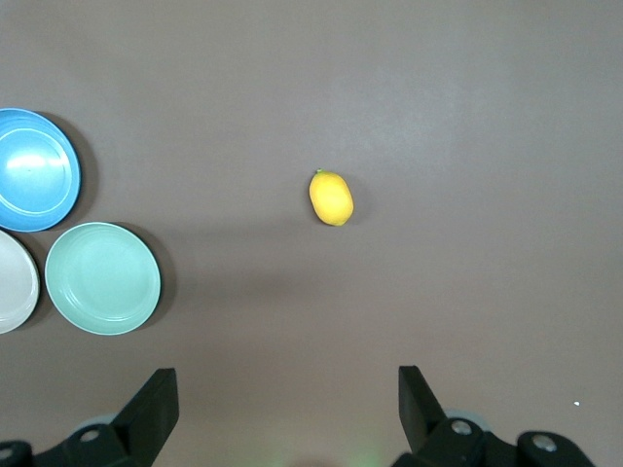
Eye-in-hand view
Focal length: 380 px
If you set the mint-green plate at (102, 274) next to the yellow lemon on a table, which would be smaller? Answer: The yellow lemon.
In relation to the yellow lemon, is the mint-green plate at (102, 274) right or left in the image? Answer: Left.
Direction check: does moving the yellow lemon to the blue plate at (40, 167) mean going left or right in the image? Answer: Left.
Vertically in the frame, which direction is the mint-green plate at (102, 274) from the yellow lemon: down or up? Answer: Down.
